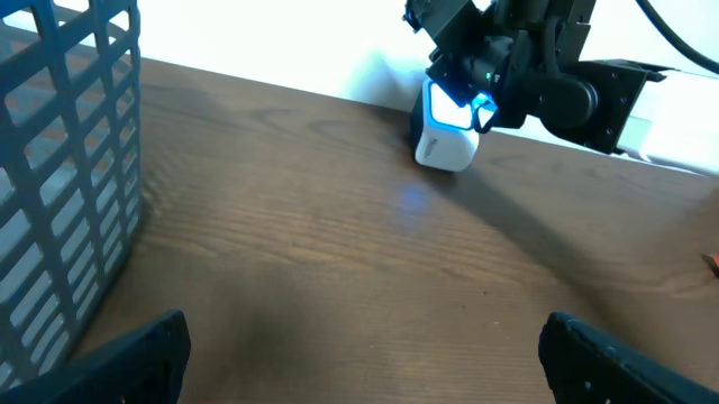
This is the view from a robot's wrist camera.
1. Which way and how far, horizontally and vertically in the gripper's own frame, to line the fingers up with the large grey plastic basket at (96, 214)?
left 15.9 centimeters, down 3.0 centimeters
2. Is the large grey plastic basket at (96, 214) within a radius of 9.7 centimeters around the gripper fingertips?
no
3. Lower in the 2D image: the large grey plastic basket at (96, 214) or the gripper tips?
the gripper tips
